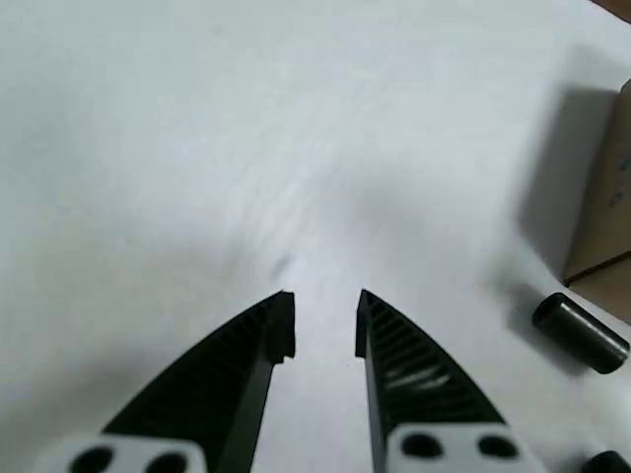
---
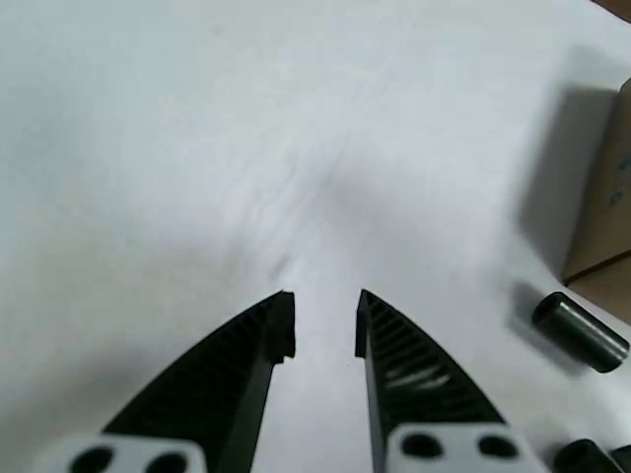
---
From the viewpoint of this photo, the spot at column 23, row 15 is 0.210 meters away.
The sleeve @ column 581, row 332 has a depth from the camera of 0.185 meters.
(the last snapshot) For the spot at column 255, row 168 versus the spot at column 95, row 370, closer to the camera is the spot at column 95, row 370.
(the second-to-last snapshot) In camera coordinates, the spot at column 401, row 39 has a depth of 0.255 meters.
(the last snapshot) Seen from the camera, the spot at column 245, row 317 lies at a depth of 0.121 meters.
